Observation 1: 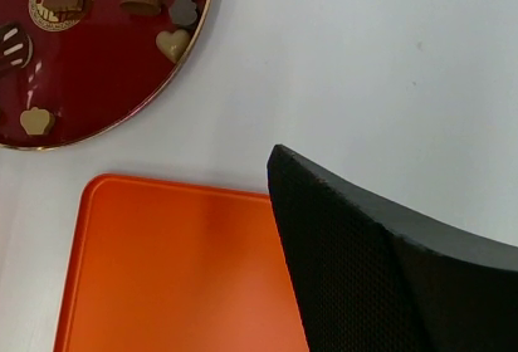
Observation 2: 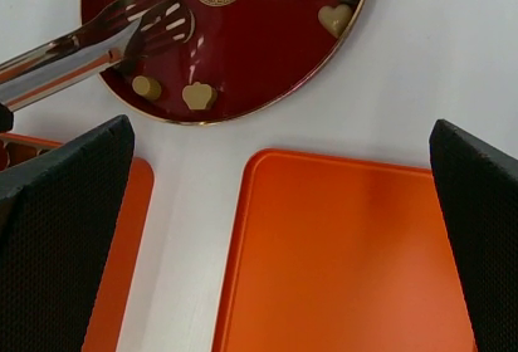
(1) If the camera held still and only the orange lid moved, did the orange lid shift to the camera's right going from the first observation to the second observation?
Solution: yes
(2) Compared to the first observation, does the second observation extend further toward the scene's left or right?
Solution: left
